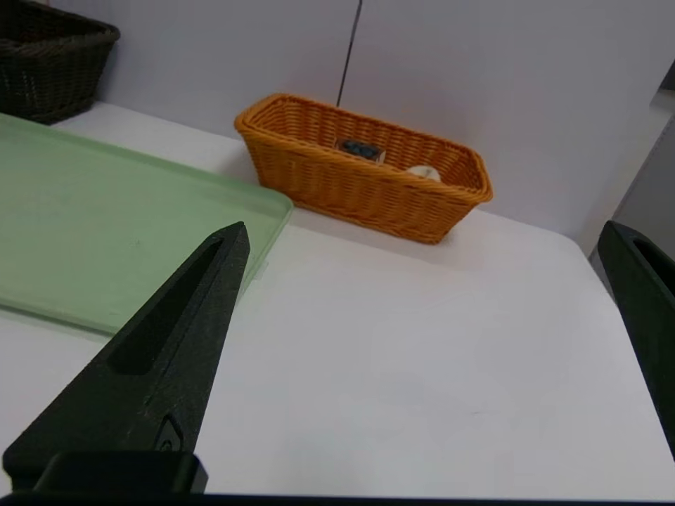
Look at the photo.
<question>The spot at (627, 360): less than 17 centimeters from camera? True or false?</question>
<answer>false</answer>
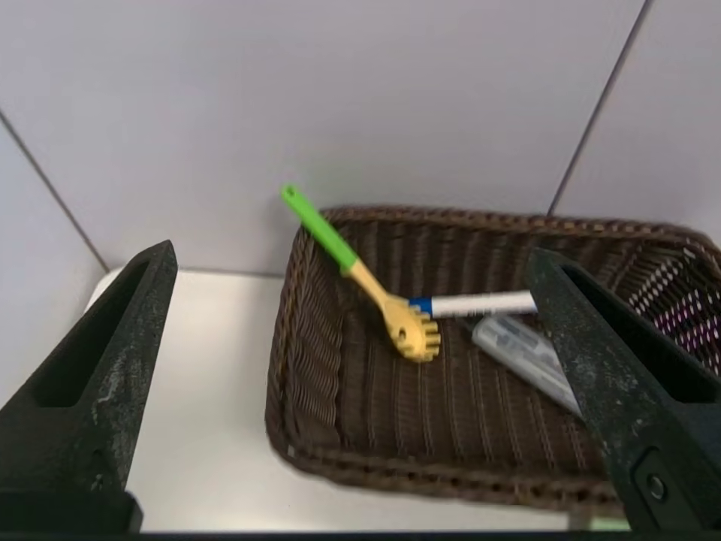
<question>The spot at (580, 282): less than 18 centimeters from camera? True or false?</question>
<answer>true</answer>
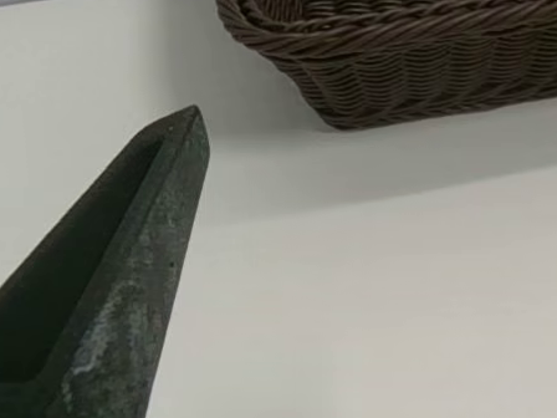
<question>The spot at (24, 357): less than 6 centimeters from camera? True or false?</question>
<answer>false</answer>
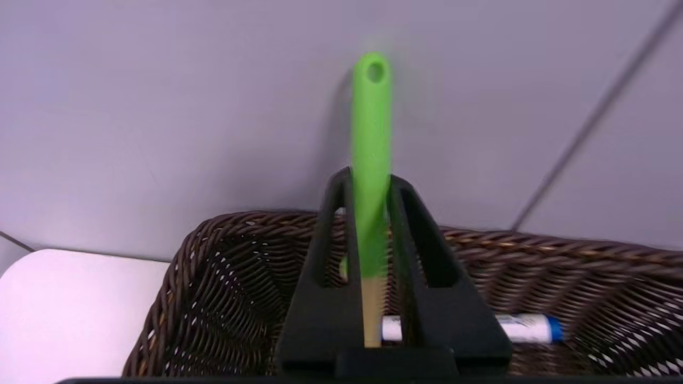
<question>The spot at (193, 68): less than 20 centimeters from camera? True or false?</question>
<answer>true</answer>
